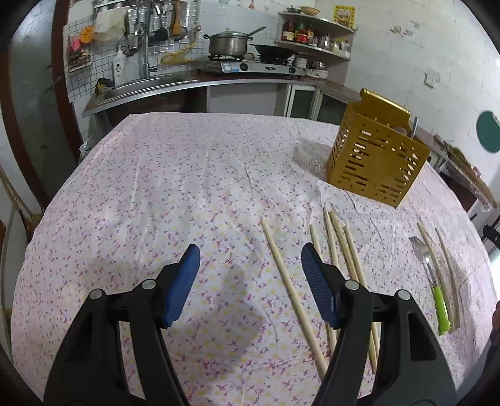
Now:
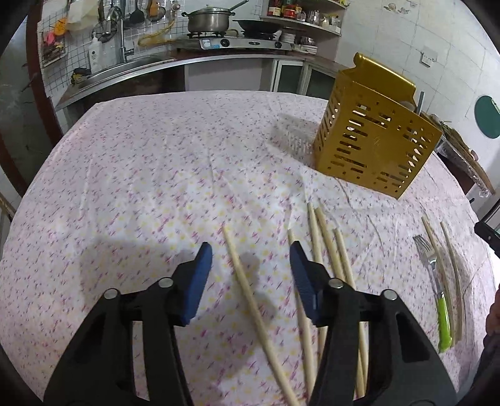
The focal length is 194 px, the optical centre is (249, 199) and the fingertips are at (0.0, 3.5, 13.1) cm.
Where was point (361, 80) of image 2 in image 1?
[366, 110]
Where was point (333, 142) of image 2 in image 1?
[342, 161]
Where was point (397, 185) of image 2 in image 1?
[395, 196]
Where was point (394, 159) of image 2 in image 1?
[391, 174]
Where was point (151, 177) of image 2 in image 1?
[199, 181]
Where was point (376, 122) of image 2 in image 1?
[376, 145]
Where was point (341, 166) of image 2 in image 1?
[349, 180]
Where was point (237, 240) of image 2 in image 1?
[272, 230]
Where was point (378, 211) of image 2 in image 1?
[379, 216]
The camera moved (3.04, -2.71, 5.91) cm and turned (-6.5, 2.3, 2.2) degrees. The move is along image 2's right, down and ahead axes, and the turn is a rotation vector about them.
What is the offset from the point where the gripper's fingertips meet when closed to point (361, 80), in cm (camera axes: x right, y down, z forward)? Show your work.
In image 1: (366, 110)
Lens distortion: too large to triangulate
Depth by eye ≈ 19.7 cm
Right of the camera ≈ 15.6 cm
Down from the camera ≈ -16.6 cm
Offset = (right, down, depth) − fingertips = (15.6, -16.6, 19.7) − (0.0, 3.5, 13.1) = (15.6, -20.1, 6.6) cm
Between the fingers? no
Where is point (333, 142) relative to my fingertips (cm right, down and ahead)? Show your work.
In image 1: (342, 161)
Lens distortion: too large to triangulate
Depth by eye ≈ 21.1 cm
Right of the camera ≈ 10.1 cm
Down from the camera ≈ -6.9 cm
Offset = (right, down, depth) − fingertips = (10.1, -6.9, 21.1) − (0.0, 3.5, 13.1) = (10.1, -10.4, 8.0) cm
Between the fingers? no
